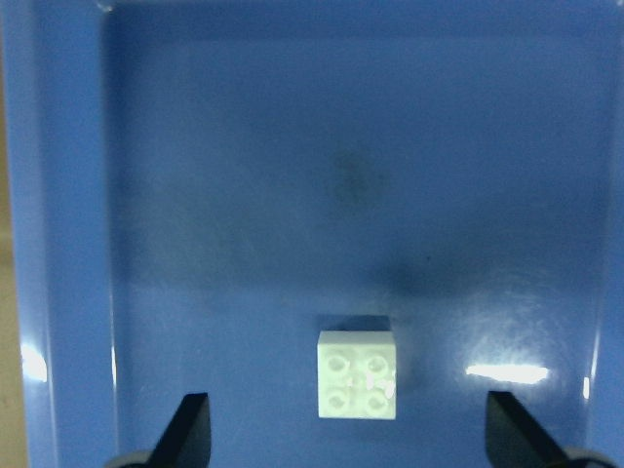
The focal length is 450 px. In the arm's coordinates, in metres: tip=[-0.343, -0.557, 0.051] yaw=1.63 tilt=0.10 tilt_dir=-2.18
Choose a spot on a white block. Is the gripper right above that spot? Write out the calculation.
White block: pixel (356, 360)
Where the gripper would land: (351, 359)
Gap right in the image ≈ 0.002 m
Gap up in the image ≈ 0.000 m
Image right, in the arm's axes = (cos(yaw), sin(yaw)) = (cos(1.63), sin(1.63)) = (-0.059, 0.998)
Image up, in the arm's axes = (-sin(yaw), cos(yaw)) = (-0.998, -0.059)
Move = gap right · image right + gap up · image up = 0.002 · (-0.059, 0.998) + 0.000 · (-0.998, -0.059) = (0.000, 0.002) m
Goal = tip + move = (-0.343, -0.557) + (0.000, 0.002) = (-0.343, -0.555) m
Length of the move = √(0.000² + 0.002²) = 0.002 m
Lined up (within 0.02 m)? 0.002 < 0.02, so yes
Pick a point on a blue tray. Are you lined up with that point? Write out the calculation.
Blue tray: pixel (248, 177)
Where the gripper would land: (351, 359)
Gap right in the image ≈ -0.048 m
Gap up in the image ≈ 0.084 m
Image right, in the arm's axes = (cos(yaw), sin(yaw)) = (cos(1.63), sin(1.63)) = (-0.059, 0.998)
Image up, in the arm's axes = (-sin(yaw), cos(yaw)) = (-0.998, -0.059)
Move = gap right · image right + gap up · image up = -0.048 · (-0.059, 0.998) + 0.084 · (-0.998, -0.059) = (-0.081, -0.053) m
Goal = tip + move = (-0.343, -0.557) + (-0.081, -0.053) = (-0.424, -0.610) m
Length of the move = √((-0.081)² + (-0.053)²) = 0.097 m
Lined up (within 0.02 m)? 0.097 ≥ 0.02, so no
